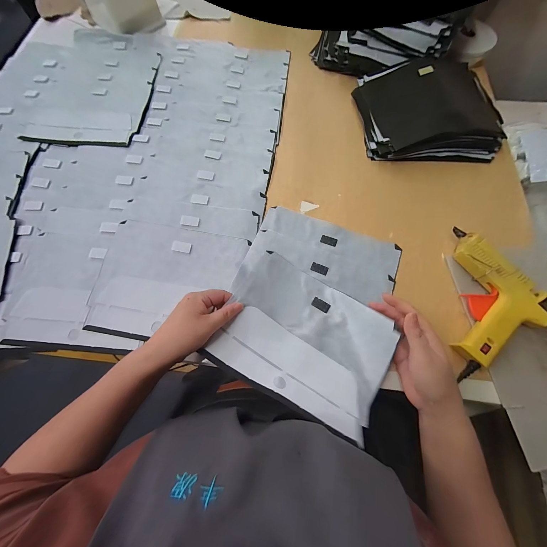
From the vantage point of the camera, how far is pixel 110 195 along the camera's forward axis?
17.81 inches

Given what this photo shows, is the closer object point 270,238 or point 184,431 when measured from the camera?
point 184,431

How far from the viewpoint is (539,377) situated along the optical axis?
0.33 m

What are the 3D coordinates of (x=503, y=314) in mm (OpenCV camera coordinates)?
(338, 60, 341)

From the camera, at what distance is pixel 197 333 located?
28.9 cm

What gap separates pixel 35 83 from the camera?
60.5 cm

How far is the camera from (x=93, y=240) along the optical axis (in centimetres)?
42.3

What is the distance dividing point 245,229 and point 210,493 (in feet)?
1.17

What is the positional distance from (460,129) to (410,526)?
2.017 feet

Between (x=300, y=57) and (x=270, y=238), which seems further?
(x=300, y=57)

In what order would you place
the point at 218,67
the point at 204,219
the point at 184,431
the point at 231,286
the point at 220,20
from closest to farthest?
the point at 184,431
the point at 231,286
the point at 204,219
the point at 218,67
the point at 220,20

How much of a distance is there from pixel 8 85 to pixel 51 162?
0.34 m

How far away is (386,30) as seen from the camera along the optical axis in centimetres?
48.8

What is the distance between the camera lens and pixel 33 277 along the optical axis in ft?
1.31

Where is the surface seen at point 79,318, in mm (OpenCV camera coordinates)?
(-317, 73, 378)

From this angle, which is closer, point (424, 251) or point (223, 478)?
point (223, 478)

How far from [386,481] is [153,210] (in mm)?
514

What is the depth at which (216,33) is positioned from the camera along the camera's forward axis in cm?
64.0

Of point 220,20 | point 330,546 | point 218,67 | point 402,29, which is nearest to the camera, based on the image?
point 330,546

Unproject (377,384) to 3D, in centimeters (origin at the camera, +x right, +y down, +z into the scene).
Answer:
(14.7, 15.6, 32.5)

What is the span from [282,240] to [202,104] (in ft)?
1.30

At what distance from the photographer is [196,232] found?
42.6 cm

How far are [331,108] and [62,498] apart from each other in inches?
28.50
